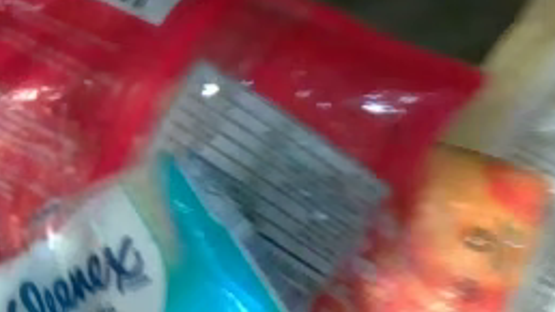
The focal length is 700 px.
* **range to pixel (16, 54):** 140 mm
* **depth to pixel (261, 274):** 115 mm
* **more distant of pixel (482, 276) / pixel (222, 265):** Pixel (482, 276)
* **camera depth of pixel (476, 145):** 166 mm
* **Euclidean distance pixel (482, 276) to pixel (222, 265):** 57 mm
